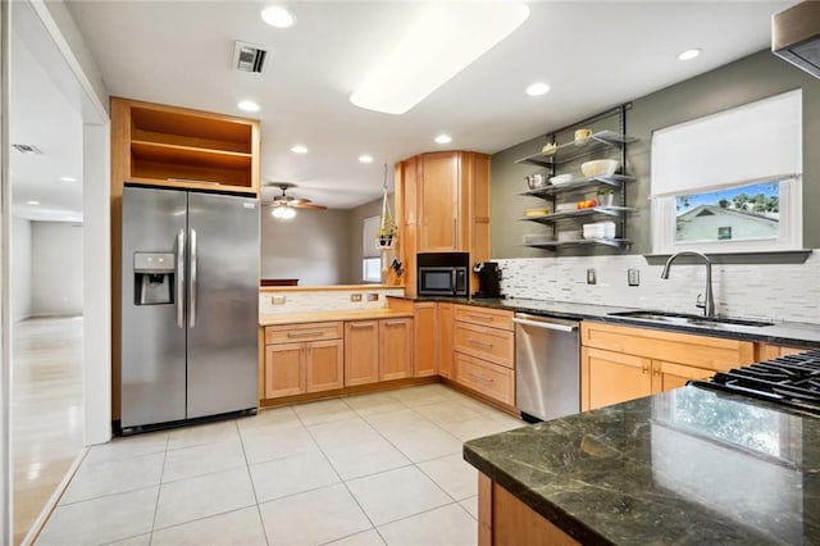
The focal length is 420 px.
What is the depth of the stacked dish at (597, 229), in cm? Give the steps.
Edge pixels: (582, 230), (616, 230)
Physical span ~ 25.5 cm
Span in the image = 616 - 582 = 34 px
Distance = focal length * physical span / span in the image = 420 * 25.5 / 34 = 315.0 cm
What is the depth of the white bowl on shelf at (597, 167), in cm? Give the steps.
Edge pixels: (580, 169), (620, 165)
Physical span ~ 30.1 cm
Span in the image = sqrt((620 - 580)**2 + (169 - 165)**2) = 40 px
Distance = focal length * physical span / span in the image = 420 * 30.1 / 40 = 316.1 cm
